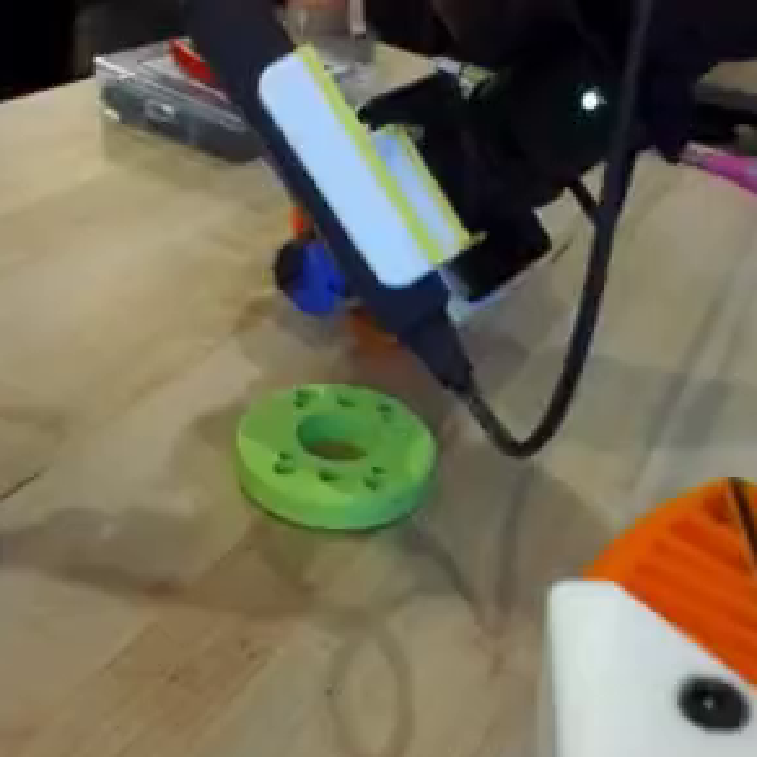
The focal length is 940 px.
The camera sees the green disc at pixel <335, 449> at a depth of 43.9 centimetres.
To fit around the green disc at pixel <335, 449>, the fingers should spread 8.6 centimetres.
